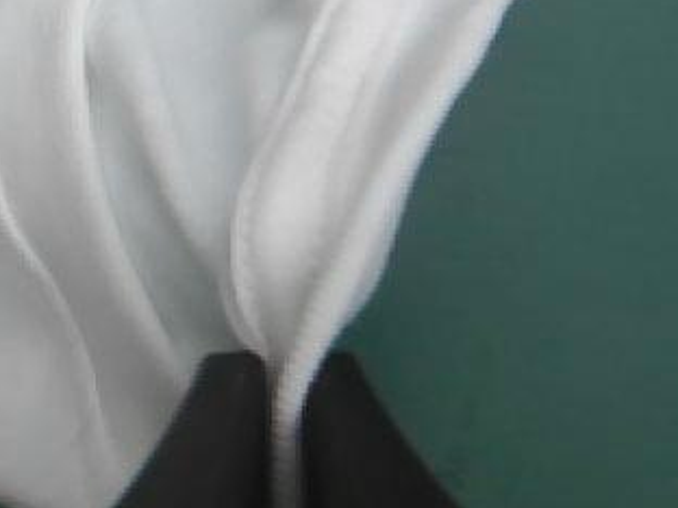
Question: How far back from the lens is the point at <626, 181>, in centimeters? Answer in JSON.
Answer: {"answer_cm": 31.3}

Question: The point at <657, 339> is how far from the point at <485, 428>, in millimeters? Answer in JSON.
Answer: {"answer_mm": 55}

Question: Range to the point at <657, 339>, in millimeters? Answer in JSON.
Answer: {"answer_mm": 317}

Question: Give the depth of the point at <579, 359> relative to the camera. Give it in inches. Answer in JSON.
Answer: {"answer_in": 12.4}

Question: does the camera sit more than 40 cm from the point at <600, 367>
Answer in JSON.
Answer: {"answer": false}

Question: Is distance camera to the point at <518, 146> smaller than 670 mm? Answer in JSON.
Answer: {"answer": true}

